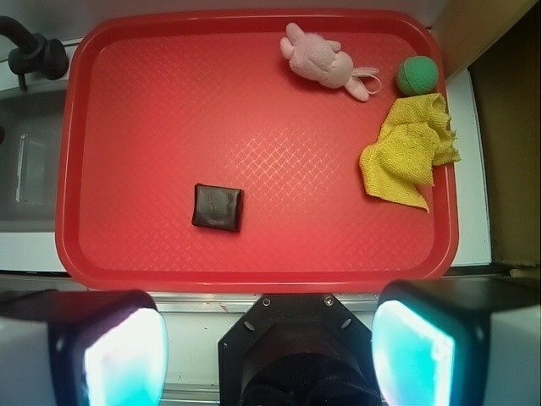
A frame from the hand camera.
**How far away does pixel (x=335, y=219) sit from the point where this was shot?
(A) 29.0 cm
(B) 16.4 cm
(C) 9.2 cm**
A

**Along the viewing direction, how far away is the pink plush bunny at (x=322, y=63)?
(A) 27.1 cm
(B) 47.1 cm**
A

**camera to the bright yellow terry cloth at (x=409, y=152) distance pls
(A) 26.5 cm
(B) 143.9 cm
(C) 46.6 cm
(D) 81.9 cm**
A

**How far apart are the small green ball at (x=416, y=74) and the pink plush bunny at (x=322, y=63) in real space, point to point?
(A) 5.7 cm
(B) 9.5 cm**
B

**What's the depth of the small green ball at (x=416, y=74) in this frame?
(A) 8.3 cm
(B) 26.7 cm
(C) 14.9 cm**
B

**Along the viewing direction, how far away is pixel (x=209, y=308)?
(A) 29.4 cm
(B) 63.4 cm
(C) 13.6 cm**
A

